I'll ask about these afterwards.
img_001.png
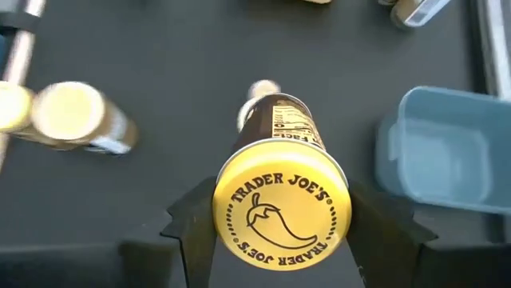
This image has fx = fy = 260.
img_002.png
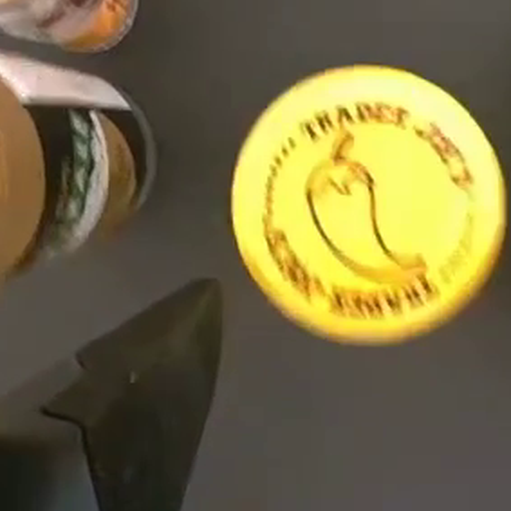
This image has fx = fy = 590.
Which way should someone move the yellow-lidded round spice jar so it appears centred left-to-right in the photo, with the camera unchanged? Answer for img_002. left
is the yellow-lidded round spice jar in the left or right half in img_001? left
